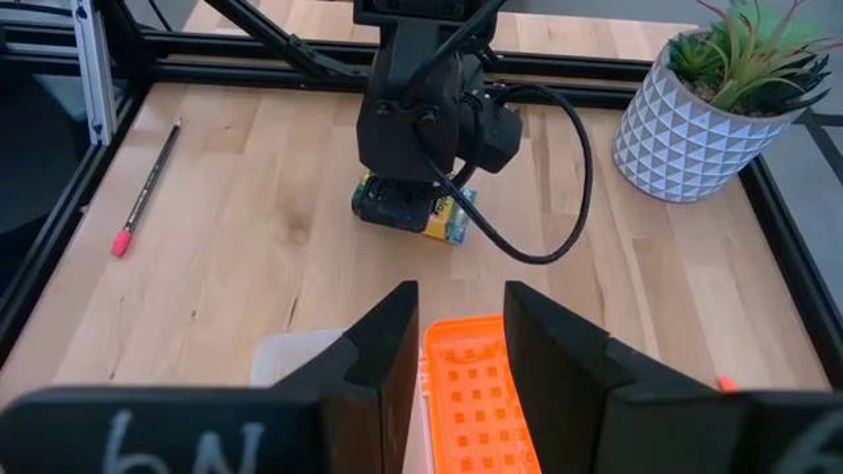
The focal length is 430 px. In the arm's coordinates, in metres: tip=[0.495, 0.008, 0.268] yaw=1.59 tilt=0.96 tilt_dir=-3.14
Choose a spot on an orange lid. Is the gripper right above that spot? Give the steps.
Orange lid: pixel (469, 394)
Going straight down, the gripper lands at: (424, 454)
Offset right in the image ≈ 0.037 m
Offset up in the image ≈ 0.045 m
Image right, in the arm's axes = (cos(yaw), sin(yaw)) = (cos(1.59), sin(1.59)) = (-0.019, 1.000)
Image up, in the arm's axes = (-sin(yaw), cos(yaw)) = (-1.000, -0.019)
Move = offset right × image right + offset up × image up = 0.037 × (-0.019, 1.000) + 0.045 × (-1.000, -0.019) = (-0.046, 0.036) m
New position = tip + move = (0.495, 0.008) + (-0.046, 0.036) = (0.449, 0.044) m
Length of the move = √((-0.046)² + 0.036²) = 0.058 m
Lined up (within 0.02 m)? 0.058 ≥ 0.02, so no
